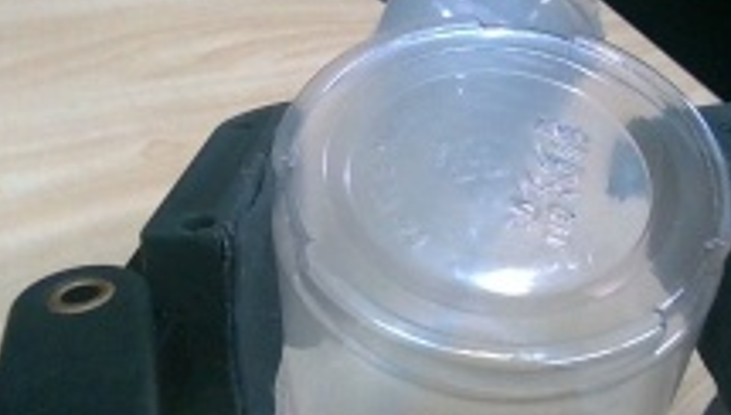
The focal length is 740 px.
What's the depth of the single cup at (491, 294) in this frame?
7.9 centimetres from the camera.
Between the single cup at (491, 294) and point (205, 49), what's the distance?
Roughly 36.9 centimetres.
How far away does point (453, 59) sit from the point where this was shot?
About 10.3 centimetres from the camera.
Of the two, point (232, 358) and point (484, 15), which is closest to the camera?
Point (232, 358) is closer.
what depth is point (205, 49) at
Around 41.8 centimetres.
